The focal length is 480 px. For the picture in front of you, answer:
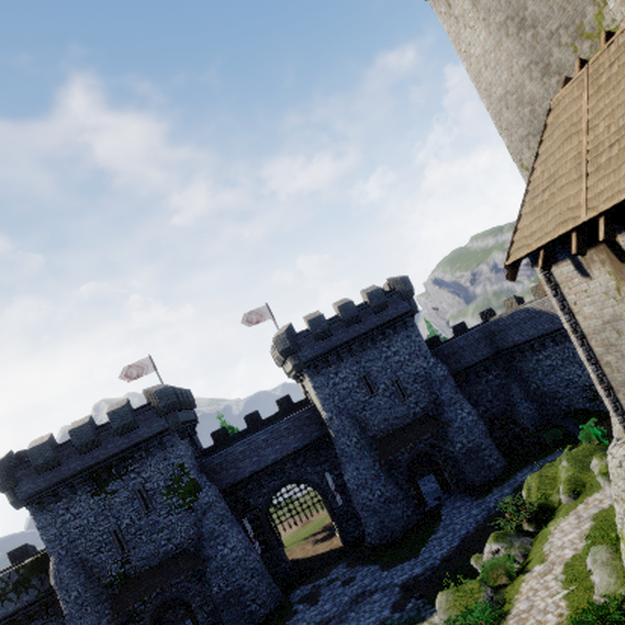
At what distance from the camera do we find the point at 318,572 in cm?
3655

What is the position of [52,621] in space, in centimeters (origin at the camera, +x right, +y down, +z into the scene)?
(-1751, 2125, 3557)

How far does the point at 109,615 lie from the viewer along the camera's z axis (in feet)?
107

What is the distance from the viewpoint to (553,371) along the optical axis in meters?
36.9

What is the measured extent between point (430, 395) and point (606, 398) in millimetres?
26200

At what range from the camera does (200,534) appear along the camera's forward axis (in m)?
34.4

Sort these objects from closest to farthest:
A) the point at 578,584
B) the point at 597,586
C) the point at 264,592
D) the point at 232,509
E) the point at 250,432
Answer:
the point at 597,586, the point at 578,584, the point at 264,592, the point at 232,509, the point at 250,432

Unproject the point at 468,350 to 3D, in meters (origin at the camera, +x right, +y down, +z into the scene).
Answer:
(13.47, 3.30, 39.94)

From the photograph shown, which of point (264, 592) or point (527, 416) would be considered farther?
point (527, 416)

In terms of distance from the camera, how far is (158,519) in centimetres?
3441

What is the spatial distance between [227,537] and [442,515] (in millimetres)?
15123

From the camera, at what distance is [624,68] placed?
360 inches

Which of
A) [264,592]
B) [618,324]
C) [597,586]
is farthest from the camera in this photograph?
[264,592]

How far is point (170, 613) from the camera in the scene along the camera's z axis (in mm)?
40581

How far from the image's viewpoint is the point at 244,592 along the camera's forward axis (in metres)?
33.3

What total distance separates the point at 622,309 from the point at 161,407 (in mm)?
30649

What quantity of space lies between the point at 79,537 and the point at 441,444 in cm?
2585

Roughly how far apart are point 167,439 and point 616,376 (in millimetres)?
30639

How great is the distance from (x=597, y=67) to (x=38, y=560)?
42189 millimetres

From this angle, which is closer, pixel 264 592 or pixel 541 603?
pixel 541 603

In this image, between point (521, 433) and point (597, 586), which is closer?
point (597, 586)

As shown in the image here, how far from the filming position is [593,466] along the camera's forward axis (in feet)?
50.8

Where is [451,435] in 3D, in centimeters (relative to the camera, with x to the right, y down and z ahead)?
(1099, 961, 3650)
